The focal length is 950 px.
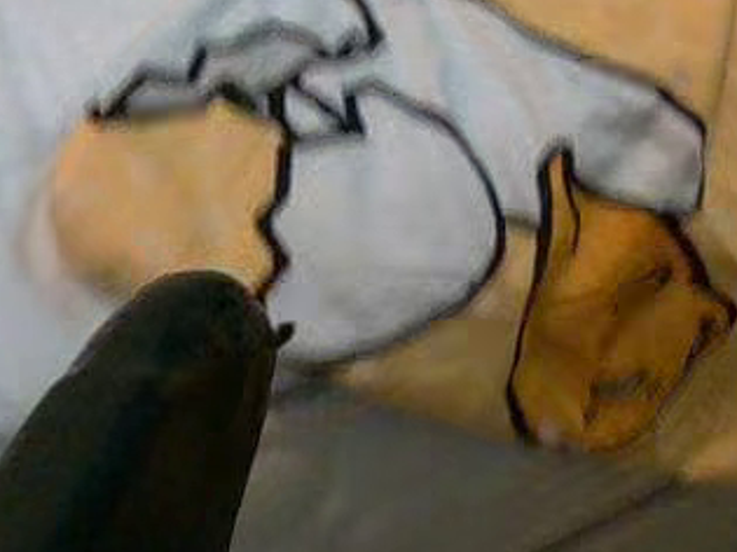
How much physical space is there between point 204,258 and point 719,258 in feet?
0.764

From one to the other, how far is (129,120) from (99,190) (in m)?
0.030

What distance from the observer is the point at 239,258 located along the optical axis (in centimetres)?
35.4

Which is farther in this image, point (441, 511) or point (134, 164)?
point (441, 511)

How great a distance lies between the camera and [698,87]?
410mm

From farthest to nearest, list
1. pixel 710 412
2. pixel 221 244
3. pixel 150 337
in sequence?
1. pixel 710 412
2. pixel 221 244
3. pixel 150 337

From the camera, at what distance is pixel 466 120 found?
1.285 feet

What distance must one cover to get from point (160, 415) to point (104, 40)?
0.365 meters

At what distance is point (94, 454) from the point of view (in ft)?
0.227

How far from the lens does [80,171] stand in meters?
0.356

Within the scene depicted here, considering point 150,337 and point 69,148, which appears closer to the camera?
point 150,337

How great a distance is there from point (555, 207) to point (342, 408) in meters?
0.122

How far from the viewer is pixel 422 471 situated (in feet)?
1.519

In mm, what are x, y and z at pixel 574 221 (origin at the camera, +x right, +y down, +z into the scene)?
(86, -23, 395)

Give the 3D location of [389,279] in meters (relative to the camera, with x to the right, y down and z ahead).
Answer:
(0.008, 0.001, 0.366)

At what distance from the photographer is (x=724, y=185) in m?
0.418

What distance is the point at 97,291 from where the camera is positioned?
0.358m

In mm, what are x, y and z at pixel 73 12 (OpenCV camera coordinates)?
(-124, -112, 423)

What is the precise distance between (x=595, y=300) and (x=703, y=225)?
0.062 metres

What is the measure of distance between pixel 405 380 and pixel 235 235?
0.087 meters

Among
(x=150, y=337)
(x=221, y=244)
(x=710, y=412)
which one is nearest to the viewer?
(x=150, y=337)

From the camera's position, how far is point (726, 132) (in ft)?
1.366
